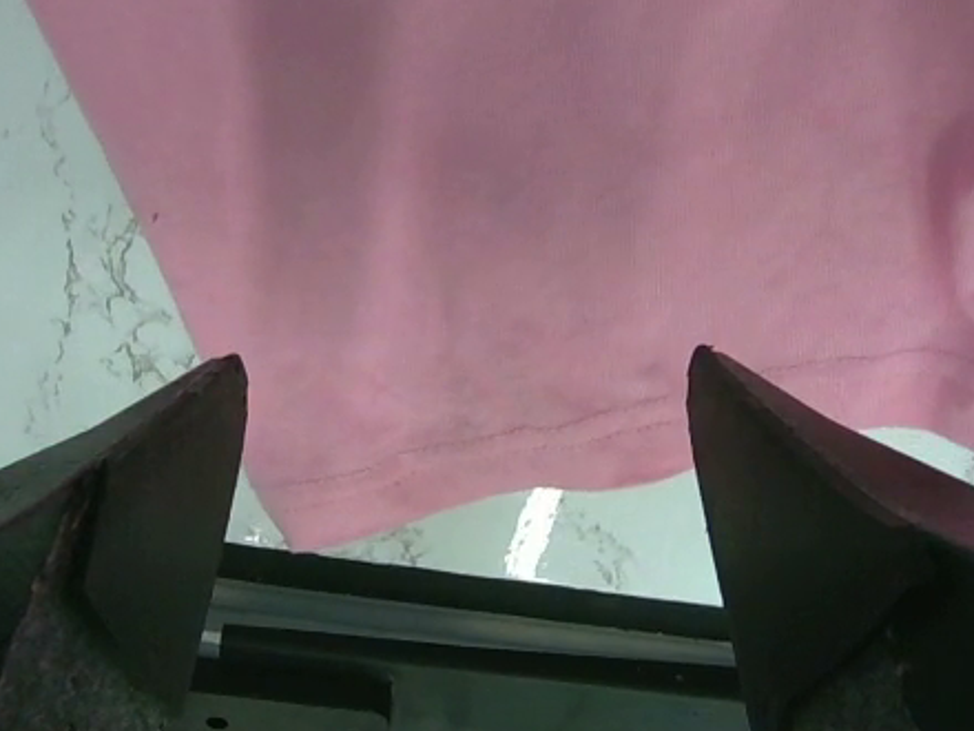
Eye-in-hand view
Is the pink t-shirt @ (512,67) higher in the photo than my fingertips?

Yes.

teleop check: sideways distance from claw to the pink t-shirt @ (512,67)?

Close to 0.9 cm right.

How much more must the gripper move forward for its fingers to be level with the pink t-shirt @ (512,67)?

Close to 5.0 cm.

